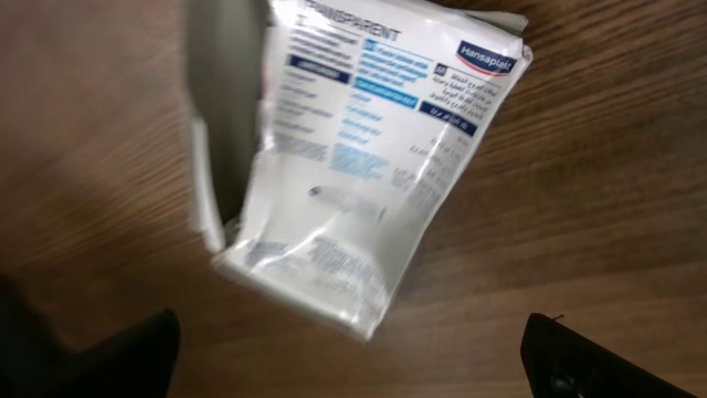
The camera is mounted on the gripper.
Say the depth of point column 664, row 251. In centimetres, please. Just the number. 11.8
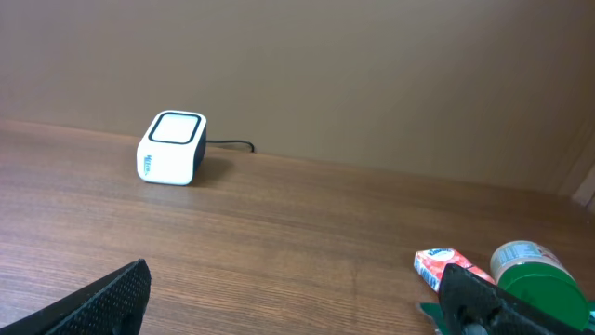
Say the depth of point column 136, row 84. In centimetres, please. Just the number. 59.7
